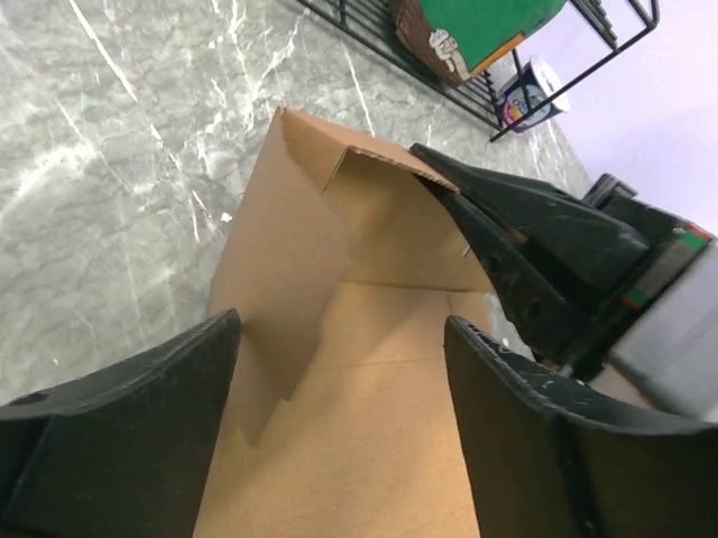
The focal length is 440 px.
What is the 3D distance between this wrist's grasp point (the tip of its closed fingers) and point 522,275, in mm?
72

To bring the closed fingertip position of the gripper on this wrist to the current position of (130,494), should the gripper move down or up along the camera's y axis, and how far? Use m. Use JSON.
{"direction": "down", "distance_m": 0.024}

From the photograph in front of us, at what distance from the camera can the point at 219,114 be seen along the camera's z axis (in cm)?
25.9

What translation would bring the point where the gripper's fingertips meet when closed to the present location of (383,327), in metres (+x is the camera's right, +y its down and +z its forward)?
(0.022, 0.017, 0.123)

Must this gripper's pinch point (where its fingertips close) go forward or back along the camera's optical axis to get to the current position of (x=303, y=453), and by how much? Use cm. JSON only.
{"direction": "forward", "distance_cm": 6.2}

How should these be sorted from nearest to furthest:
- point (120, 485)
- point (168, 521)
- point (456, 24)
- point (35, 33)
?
point (120, 485), point (168, 521), point (35, 33), point (456, 24)

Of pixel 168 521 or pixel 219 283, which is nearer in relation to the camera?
pixel 168 521

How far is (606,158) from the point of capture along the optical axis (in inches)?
26.80

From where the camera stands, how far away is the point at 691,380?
0.09 metres

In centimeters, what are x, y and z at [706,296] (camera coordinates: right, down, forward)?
(7.0, 0.5, 8.7)

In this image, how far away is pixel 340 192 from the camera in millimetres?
229

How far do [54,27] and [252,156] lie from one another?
112 mm

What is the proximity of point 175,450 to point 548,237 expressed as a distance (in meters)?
0.14

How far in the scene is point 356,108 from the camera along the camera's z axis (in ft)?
1.14

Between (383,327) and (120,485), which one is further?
(383,327)

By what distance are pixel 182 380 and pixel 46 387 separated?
0.10m

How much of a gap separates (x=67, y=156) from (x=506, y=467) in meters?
0.21

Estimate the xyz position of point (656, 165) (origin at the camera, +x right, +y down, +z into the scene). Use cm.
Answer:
(44.5, -15.9, 64.6)

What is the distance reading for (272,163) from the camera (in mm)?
167

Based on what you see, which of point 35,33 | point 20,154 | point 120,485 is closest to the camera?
point 120,485

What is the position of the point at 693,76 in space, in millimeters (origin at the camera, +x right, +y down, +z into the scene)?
(449, -261, 580)

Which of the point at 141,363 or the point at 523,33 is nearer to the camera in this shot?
the point at 141,363

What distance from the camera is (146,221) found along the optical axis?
20.8 cm

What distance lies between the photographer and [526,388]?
0.09m

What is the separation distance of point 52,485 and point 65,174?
6.83 inches

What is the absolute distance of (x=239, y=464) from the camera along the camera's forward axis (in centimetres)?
19.1

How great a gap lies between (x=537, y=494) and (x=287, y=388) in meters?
0.09
